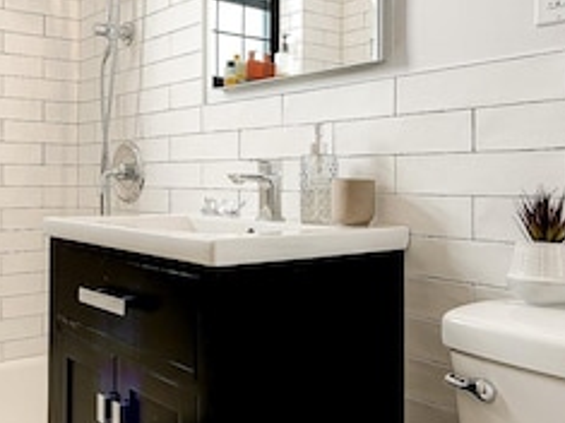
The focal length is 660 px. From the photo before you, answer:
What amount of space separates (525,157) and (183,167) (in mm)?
1000

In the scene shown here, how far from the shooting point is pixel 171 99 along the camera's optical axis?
1.95 m

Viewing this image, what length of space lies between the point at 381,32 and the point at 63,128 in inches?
57.7

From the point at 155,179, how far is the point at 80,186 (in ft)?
1.74

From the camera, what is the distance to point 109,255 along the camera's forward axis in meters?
1.26

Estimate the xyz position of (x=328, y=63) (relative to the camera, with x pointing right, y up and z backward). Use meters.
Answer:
(0.09, 0.33, -1.48)

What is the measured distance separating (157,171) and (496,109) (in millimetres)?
1094

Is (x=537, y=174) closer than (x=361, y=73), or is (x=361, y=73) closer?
(x=537, y=174)

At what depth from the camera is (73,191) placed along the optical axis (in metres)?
2.42

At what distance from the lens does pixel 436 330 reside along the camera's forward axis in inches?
52.3

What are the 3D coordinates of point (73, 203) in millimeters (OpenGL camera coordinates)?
(-802, 35, -2408)

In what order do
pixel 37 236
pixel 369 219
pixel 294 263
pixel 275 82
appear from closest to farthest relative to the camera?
1. pixel 294 263
2. pixel 369 219
3. pixel 275 82
4. pixel 37 236

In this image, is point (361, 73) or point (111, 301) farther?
point (361, 73)

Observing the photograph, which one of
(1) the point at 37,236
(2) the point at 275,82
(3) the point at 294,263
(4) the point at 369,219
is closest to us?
(3) the point at 294,263

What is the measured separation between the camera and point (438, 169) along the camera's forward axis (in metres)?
1.31

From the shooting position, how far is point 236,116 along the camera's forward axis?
68.5 inches

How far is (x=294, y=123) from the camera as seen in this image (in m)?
1.59

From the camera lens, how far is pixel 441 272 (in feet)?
4.32

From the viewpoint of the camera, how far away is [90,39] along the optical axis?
234 cm

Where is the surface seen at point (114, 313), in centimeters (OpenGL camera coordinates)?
(-33, -19, -124)

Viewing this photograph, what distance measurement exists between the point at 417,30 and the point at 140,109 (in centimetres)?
104

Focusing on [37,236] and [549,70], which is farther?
[37,236]

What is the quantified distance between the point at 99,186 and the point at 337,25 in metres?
1.14
